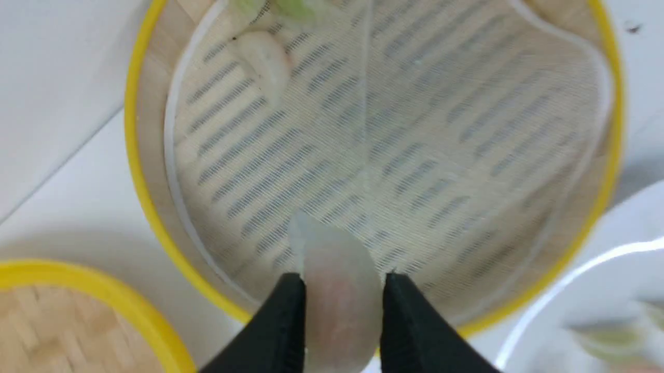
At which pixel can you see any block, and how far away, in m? This photo doesn't show any block.
